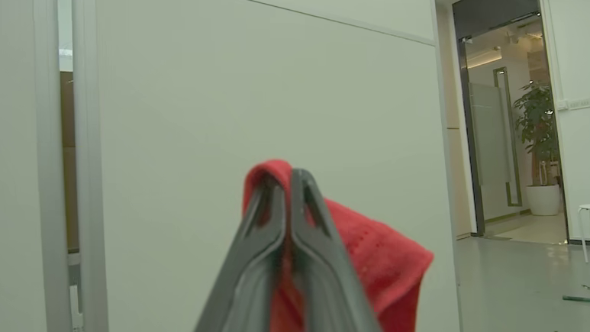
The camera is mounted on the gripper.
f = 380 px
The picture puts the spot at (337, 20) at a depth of 96.2 centimetres.
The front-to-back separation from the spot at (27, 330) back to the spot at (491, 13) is 368.4 centimetres.
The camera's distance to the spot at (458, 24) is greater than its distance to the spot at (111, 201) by 388.3 centimetres.
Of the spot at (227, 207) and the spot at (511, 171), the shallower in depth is the spot at (227, 207).
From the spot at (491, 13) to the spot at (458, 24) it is 37.2 centimetres.
